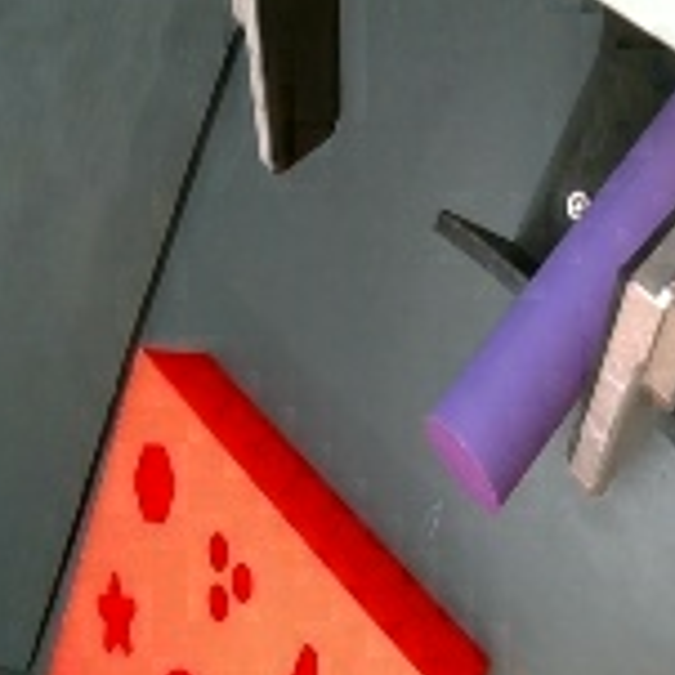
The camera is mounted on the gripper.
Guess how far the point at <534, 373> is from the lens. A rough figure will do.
0.21 m
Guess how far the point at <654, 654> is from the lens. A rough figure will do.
0.28 m
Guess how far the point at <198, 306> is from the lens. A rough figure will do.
0.45 m
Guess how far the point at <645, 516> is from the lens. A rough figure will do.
0.28 m
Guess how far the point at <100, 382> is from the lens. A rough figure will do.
0.49 m
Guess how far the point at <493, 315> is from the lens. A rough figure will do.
0.33 m
